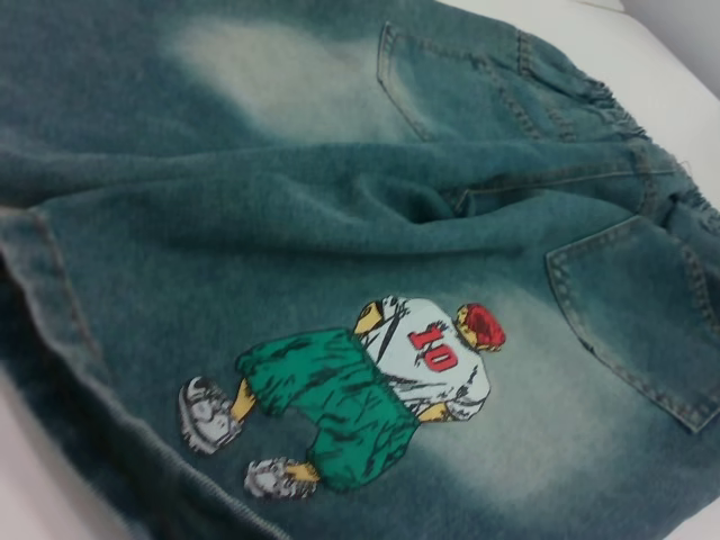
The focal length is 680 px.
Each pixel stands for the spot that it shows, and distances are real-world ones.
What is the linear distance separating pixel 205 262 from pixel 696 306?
300 mm

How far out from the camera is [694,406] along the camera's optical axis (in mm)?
348

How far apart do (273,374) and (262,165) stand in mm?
85

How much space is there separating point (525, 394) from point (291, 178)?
134 mm

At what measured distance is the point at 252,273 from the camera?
0.830ft

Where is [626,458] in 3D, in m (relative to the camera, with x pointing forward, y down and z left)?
(0.298, 0.080, -0.118)

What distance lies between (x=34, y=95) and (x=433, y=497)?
0.21 meters

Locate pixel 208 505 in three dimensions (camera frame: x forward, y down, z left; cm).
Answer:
(18.6, 6.2, 3.9)

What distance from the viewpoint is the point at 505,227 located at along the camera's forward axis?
33.2 cm

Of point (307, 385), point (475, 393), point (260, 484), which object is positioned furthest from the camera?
point (475, 393)

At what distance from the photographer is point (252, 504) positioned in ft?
0.66

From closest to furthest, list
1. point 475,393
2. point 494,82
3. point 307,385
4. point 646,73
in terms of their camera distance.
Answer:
point 307,385, point 475,393, point 494,82, point 646,73

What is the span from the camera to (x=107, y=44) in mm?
305

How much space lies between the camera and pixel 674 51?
2.968 ft

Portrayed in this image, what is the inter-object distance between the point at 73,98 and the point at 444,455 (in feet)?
0.65

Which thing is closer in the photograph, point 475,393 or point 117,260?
point 117,260

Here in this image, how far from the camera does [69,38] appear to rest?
294mm

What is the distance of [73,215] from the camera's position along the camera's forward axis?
217 mm

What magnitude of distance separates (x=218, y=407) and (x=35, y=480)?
0.06 m

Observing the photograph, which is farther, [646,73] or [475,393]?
[646,73]

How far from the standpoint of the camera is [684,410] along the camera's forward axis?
1.120 ft

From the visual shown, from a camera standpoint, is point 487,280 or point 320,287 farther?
point 487,280

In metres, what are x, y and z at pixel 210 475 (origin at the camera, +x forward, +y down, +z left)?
(0.199, 0.058, 0.041)
